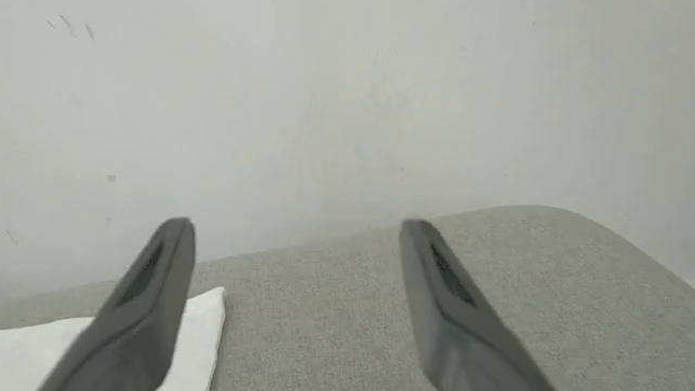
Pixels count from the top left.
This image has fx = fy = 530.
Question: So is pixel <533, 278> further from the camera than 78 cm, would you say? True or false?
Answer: False

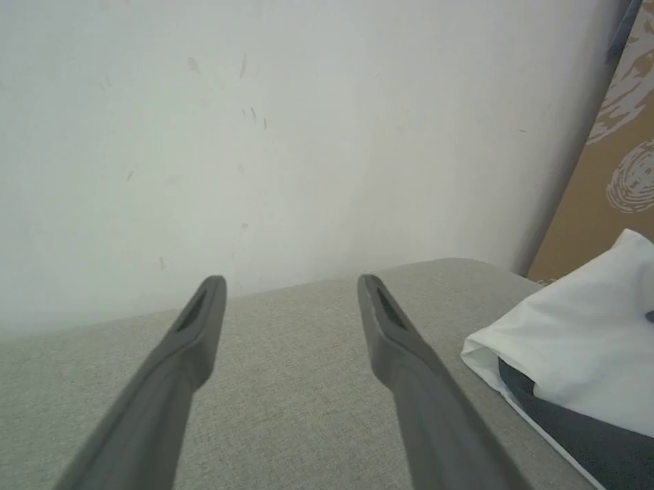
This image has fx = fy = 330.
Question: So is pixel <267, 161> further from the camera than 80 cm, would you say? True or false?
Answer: False

